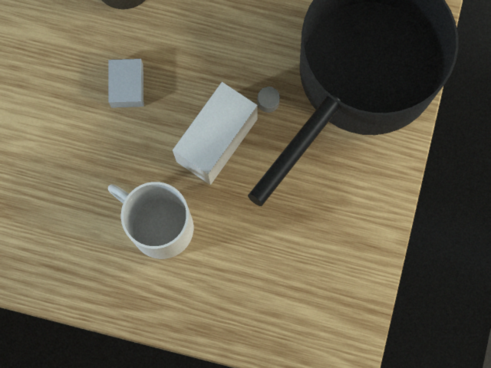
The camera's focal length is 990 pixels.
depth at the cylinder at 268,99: 1.3 meters.
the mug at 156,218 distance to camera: 1.3 meters.
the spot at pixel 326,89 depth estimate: 1.4 meters.
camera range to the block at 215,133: 1.3 meters.
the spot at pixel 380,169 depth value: 1.3 meters.
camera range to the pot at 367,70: 1.4 meters.
